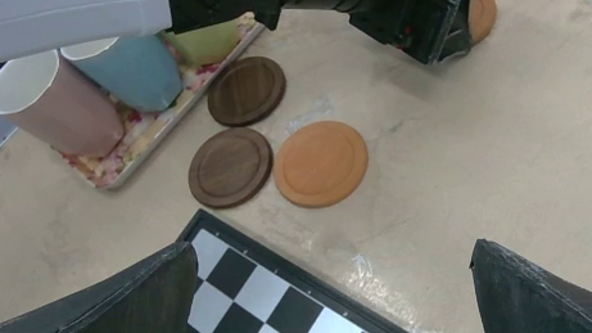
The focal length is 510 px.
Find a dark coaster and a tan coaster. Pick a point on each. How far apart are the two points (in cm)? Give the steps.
Dark coaster: pixel (247, 93), depth ≈ 53.7 cm
Tan coaster: pixel (321, 161), depth ≈ 46.9 cm
Difference across the image ≈ 11.1 cm
Depth difference = 53.7 − 46.9 = 6.8 cm
Total distance = √(difference across the image² + depth difference²) = √(11.1² + 6.8²) = 13.0 cm
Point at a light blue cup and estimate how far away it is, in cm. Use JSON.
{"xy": [136, 68], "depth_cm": 49.8}
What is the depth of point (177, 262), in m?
0.13
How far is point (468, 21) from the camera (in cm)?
44.0
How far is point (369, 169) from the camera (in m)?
0.46
